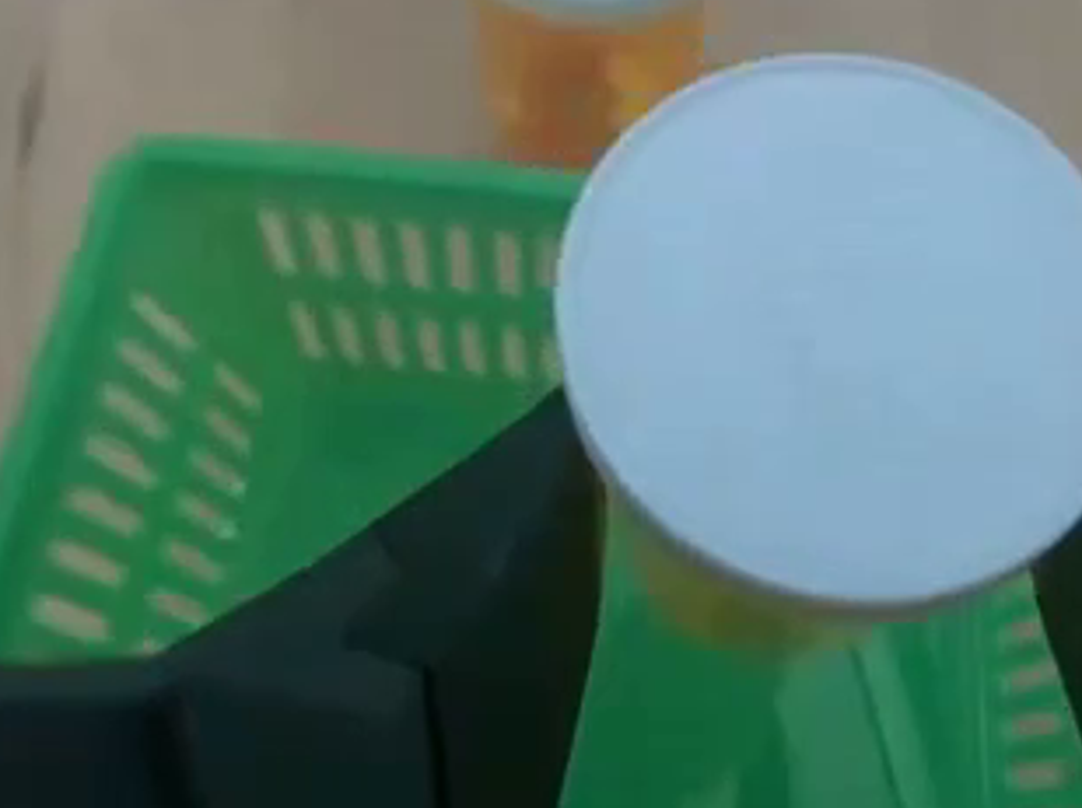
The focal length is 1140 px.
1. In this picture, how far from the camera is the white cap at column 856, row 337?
85 mm
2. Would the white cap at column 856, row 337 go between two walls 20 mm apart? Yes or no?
No
